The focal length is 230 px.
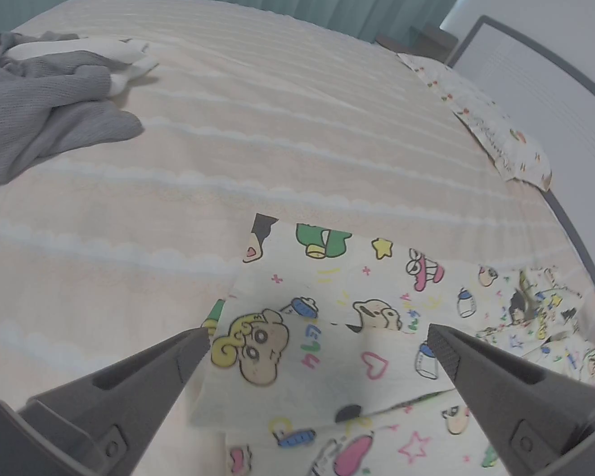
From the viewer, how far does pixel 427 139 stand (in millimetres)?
407

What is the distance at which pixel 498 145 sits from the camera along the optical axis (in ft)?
1.538

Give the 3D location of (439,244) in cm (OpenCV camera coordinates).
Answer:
(17.0, 1.0, 25.1)

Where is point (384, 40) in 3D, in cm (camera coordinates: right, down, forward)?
(53.3, -124.1, 109.8)

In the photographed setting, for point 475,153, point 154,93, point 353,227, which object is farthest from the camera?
point 475,153

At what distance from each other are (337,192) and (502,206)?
15.63 inches

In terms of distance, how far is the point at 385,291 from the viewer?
7.66 inches

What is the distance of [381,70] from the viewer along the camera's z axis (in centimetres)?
60.6

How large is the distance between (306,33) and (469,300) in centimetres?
87.6

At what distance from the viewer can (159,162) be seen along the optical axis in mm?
199

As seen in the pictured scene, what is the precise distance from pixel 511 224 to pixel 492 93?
0.881 metres

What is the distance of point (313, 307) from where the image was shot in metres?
0.161

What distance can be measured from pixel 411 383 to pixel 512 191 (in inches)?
23.17

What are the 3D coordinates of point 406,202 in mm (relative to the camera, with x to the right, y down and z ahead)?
(137, -44, 273)

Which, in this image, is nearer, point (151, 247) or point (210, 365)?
point (210, 365)

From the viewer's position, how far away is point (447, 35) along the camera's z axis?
89.8 centimetres

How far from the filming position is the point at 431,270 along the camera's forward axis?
8.10 inches

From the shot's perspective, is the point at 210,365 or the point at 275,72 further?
the point at 275,72

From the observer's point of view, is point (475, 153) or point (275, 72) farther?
point (475, 153)

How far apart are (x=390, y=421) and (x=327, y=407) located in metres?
0.048

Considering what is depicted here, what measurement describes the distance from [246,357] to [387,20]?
1759mm

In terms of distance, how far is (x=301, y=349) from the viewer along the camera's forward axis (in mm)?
141

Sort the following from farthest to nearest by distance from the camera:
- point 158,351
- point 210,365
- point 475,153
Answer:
point 475,153 > point 210,365 > point 158,351
